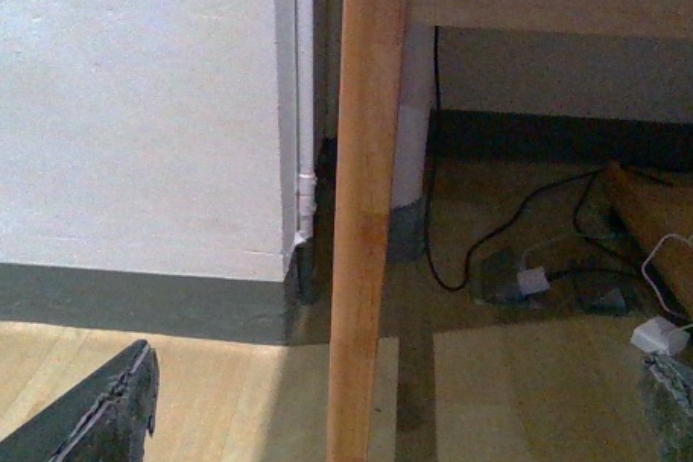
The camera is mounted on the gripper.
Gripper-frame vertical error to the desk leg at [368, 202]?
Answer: down 105 mm
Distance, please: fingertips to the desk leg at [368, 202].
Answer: roughly 294 mm
